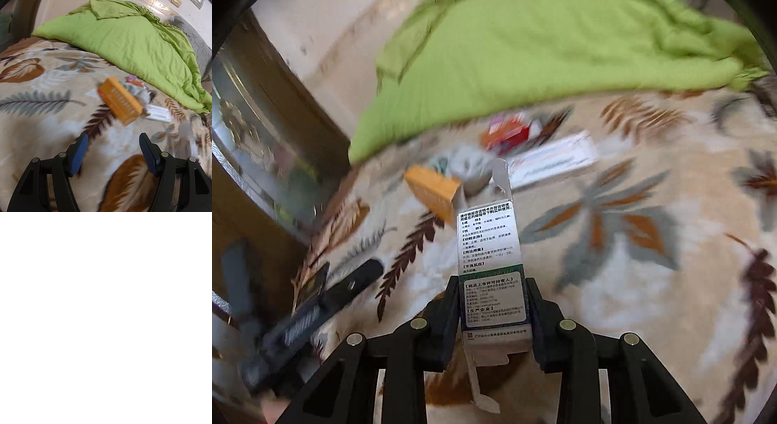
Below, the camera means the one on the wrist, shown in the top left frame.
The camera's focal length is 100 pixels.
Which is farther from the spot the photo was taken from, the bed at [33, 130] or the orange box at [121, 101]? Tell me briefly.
The more distant is the orange box.

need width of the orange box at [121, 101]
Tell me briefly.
I'd say 57 mm.

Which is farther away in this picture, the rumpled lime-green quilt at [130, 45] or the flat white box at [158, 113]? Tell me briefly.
The more distant is the rumpled lime-green quilt.

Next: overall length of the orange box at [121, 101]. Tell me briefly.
My estimate is 107 mm.

